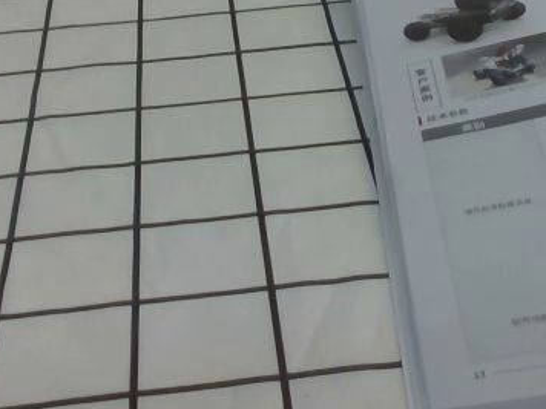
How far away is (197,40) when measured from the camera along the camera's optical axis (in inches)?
19.02

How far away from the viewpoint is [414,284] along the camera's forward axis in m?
0.34

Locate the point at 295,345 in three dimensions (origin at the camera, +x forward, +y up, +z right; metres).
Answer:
(0.326, -0.050, 0.008)

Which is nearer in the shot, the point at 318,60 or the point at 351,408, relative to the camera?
the point at 351,408

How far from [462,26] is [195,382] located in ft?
0.73

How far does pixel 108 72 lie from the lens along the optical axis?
1.527 ft

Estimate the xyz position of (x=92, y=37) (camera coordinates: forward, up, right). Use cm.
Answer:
(49.3, 9.0, -9.6)

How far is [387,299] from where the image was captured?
1.111 feet

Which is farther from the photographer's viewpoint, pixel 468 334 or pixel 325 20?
pixel 325 20

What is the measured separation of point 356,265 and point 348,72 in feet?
0.44

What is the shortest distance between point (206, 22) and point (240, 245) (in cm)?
17.5

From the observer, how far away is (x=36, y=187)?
0.40m

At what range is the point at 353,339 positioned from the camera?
1.069 ft

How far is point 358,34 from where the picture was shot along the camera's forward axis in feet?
1.56

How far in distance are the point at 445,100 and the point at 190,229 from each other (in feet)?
0.41

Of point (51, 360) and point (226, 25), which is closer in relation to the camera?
point (51, 360)

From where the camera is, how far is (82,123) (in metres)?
0.44

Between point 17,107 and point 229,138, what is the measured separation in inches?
4.30

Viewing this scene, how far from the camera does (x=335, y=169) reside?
39.6cm

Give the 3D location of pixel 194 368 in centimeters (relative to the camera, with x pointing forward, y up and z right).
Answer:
(32.2, -5.7, -2.7)

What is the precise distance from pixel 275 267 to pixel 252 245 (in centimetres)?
1.5
